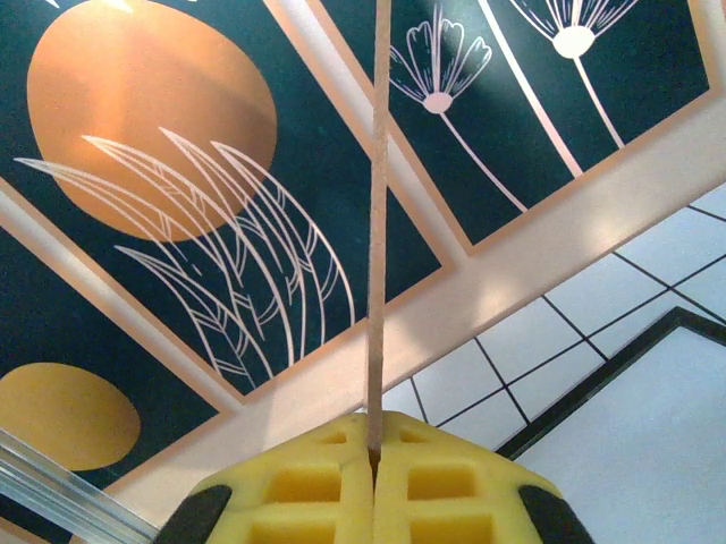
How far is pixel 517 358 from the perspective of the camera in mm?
514

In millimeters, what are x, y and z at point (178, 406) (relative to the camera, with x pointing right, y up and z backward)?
(-237, -171, -580)

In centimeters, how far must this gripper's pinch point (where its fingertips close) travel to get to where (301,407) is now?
53.7

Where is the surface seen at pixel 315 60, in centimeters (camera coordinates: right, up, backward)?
(-4.3, 20.6, -42.9)

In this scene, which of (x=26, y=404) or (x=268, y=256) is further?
(x=26, y=404)

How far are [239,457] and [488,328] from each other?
0.387 m

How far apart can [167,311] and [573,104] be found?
1.667ft

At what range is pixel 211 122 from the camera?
44.2 cm

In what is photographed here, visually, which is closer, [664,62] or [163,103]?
[163,103]

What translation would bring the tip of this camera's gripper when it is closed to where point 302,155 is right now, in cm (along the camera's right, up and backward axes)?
(-6.2, 15.8, -37.2)

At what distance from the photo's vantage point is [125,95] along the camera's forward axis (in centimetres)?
42.2

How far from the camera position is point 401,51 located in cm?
43.5

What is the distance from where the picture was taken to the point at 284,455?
73 mm

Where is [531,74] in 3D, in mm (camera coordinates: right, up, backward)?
(176, 207, -459)

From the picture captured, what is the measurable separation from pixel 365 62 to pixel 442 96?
0.086 meters

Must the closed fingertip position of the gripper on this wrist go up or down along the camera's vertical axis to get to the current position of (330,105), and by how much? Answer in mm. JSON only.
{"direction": "up", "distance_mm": 203}

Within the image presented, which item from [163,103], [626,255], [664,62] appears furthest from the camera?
[626,255]

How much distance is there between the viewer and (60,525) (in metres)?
0.580

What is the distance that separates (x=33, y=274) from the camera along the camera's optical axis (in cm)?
48.5

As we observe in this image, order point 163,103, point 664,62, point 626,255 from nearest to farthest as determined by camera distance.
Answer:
point 163,103
point 664,62
point 626,255

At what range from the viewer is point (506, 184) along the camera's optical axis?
506 millimetres

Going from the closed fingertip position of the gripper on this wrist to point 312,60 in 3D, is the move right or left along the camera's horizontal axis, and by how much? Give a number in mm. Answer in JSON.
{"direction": "left", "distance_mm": 48}

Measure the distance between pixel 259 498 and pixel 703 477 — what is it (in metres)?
0.396

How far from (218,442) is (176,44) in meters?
0.488

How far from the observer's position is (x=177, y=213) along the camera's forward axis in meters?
0.475

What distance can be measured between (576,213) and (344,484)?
54.3 centimetres
